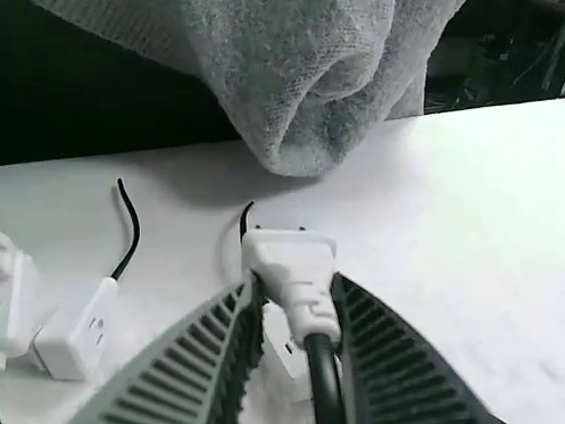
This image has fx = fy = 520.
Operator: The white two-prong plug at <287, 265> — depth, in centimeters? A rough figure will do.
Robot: About 13 centimetres.
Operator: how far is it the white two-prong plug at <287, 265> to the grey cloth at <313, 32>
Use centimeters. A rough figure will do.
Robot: About 24 centimetres.
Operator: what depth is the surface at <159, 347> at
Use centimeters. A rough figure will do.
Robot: About 10 centimetres.
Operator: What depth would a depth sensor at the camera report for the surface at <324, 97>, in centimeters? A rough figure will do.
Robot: About 38 centimetres.
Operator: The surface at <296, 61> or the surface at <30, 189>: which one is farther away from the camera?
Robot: The surface at <30, 189>.
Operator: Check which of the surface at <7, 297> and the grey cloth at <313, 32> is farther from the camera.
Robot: The grey cloth at <313, 32>.
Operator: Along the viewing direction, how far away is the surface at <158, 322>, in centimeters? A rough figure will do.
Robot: About 30 centimetres.
